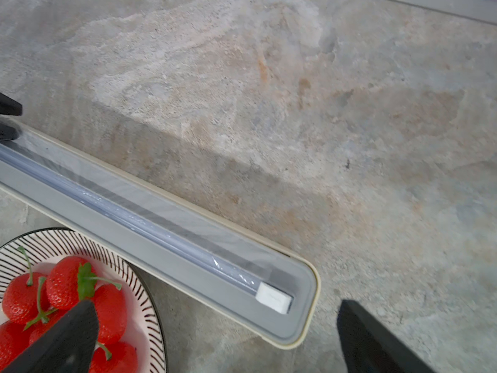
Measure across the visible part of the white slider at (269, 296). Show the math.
Actual size: about 2.1 cm
Edge pixels: (257, 290), (289, 306)
Apparent size = sqrt((289 - 257)^2 + (306 - 290)^2) = 36 px
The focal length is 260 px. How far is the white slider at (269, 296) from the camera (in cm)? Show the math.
Distance from the camera = focal length * actual size / apparent size = 260 * 2.1 / 36 = 15.2 cm
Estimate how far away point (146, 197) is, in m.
0.194
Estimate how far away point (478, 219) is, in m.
0.213
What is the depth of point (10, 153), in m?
0.217
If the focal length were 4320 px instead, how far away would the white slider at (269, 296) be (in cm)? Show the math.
Distance from the camera = focal length * actual size / apparent size = 4320 * 2.1 / 36 = 252.0 cm
